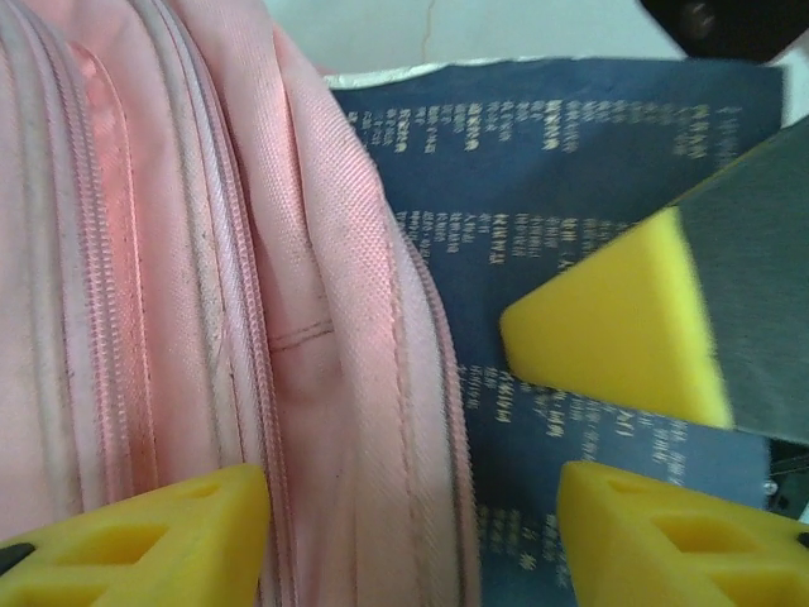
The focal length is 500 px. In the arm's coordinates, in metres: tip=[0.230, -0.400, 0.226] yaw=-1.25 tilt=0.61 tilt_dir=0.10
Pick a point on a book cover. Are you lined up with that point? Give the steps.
Book cover: pixel (569, 190)
Spot straight below the gripper: (413, 487)
Gap right in the image ≈ 0.030 m
Gap up in the image ≈ 0.055 m
Image right, in the arm's axes = (cos(yaw), sin(yaw)) = (cos(-1.25), sin(-1.25)) = (0.315, -0.949)
Image up, in the arm's axes = (-sin(yaw), cos(yaw)) = (0.949, 0.315)
Move = gap right × image right + gap up × image up = 0.030 × (0.315, -0.949) + 0.055 × (0.949, 0.315) = (0.062, -0.011) m
New position = tip + move = (0.230, -0.400) + (0.062, -0.011) = (0.292, -0.411) m
Distance to move = √(0.062² + (-0.011)²) = 0.063 m
Lined up (within 0.02 m)? 0.063 ≥ 0.02, so no
